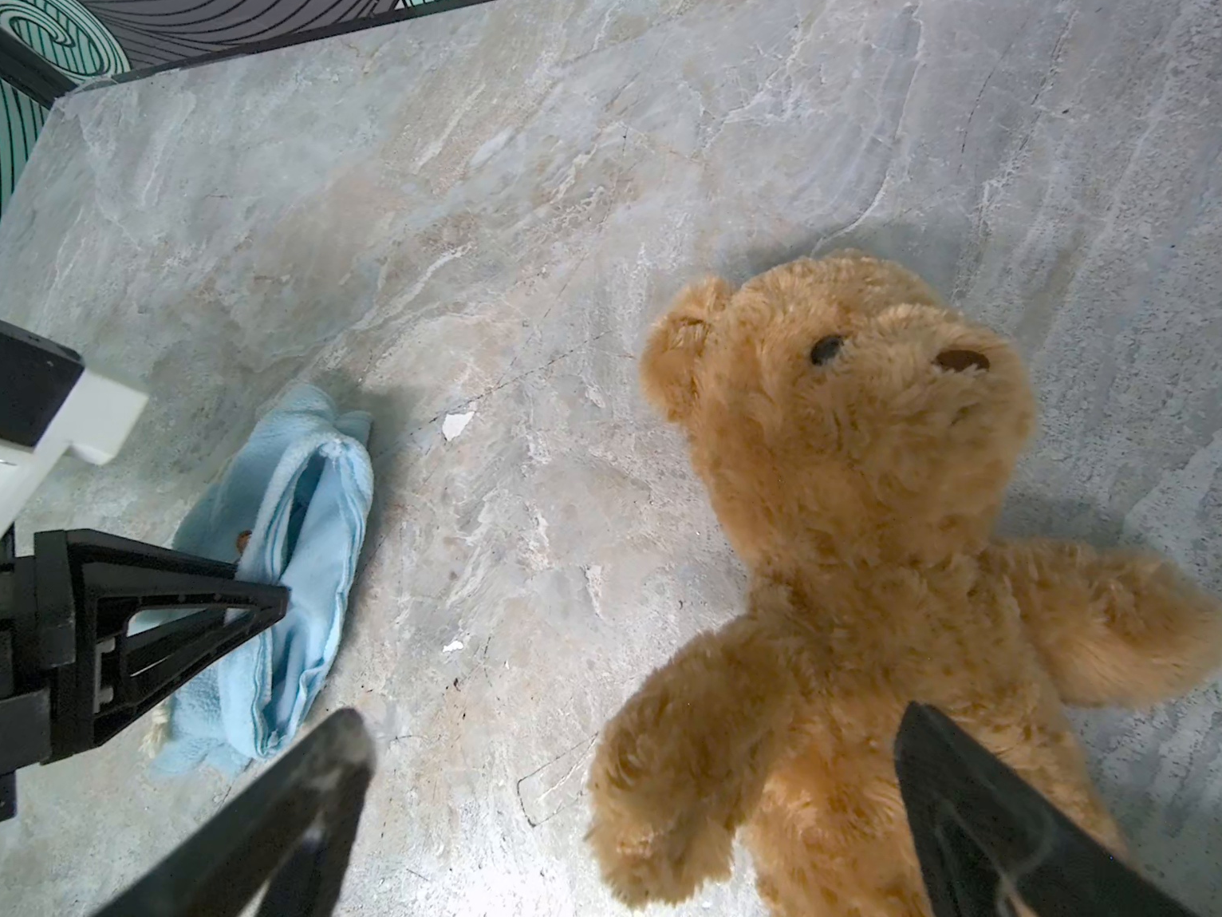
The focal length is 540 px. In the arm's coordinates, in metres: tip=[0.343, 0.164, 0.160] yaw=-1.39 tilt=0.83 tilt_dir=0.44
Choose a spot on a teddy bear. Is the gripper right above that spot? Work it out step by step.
Teddy bear: pixel (862, 491)
Spot straight below the gripper: (675, 704)
Error right in the image: about 0.053 m
Error up in the image: about 0.051 m
Image right, in the arm's axes = (cos(yaw), sin(yaw)) = (cos(-1.39), sin(-1.39)) = (0.180, -0.984)
Image up, in the arm's axes = (-sin(yaw), cos(yaw)) = (0.984, 0.180)
Move = error right * image right + error up * image up = 0.053 * (0.180, -0.984) + 0.051 * (0.984, 0.180) = (0.060, -0.043) m
Target = tip + move = (0.343, 0.164) + (0.060, -0.043) = (0.403, 0.121) m
Distance to move = sqrt(0.060^2 + (-0.043)^2) = 0.074 m
Lined up (within 0.02 m)? 0.074 >= 0.02, so no
